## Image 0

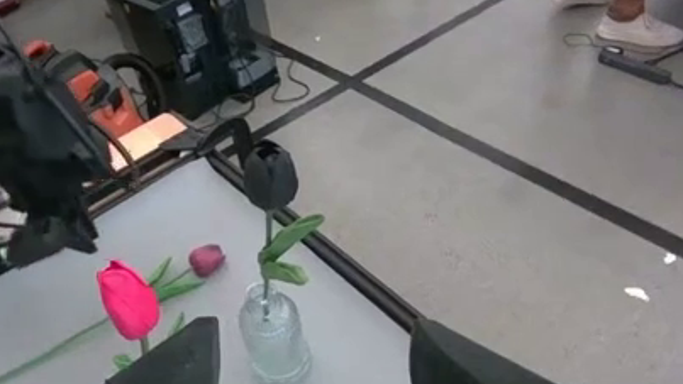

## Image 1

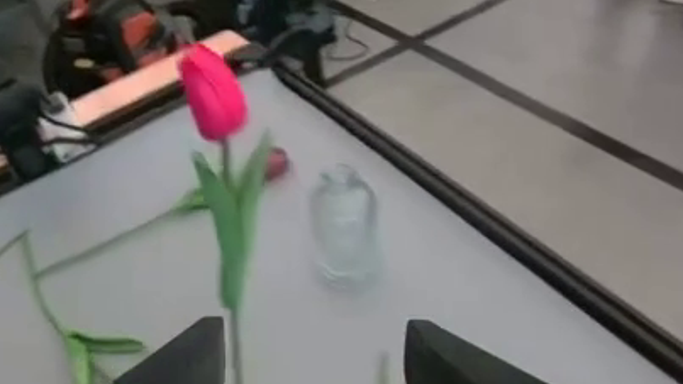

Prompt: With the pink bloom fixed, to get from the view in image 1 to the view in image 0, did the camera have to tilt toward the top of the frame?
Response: yes

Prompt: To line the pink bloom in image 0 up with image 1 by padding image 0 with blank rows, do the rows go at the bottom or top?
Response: bottom

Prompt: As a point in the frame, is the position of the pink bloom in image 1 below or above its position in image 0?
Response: above

